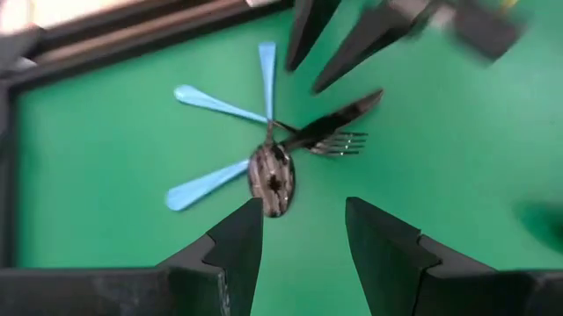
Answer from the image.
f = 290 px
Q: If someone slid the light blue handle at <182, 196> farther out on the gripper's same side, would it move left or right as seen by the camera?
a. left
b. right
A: a
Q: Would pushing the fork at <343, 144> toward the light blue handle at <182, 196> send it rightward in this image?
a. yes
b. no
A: b
